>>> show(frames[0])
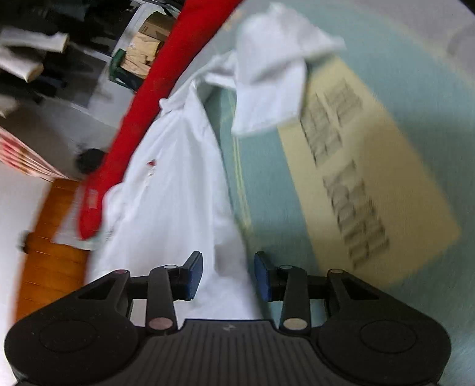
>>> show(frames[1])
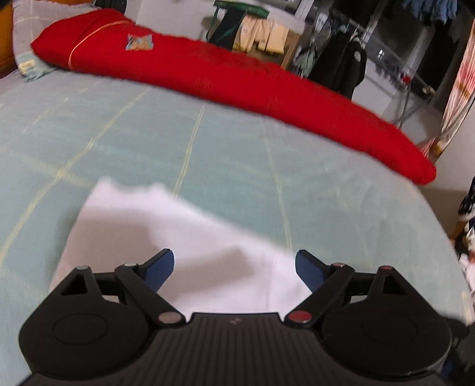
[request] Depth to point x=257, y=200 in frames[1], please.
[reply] 32.5 cm
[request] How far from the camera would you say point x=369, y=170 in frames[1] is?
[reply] 60.0 cm
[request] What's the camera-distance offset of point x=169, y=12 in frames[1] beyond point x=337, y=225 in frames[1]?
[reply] 98.4 cm
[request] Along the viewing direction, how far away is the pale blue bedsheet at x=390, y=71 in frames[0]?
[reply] 9.8 cm
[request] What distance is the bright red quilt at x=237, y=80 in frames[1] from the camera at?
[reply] 54.0 cm
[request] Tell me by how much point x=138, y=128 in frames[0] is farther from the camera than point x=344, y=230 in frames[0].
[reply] 63.2 cm
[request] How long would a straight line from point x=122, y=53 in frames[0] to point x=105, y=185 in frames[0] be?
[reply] 121.7 cm
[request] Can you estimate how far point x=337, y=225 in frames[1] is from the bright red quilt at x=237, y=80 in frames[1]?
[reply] 44.6 cm
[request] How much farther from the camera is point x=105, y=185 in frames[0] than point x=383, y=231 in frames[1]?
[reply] 51.5 cm
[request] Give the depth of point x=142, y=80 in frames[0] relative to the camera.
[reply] 160.4 cm
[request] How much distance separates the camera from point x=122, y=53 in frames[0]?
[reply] 138.9 cm
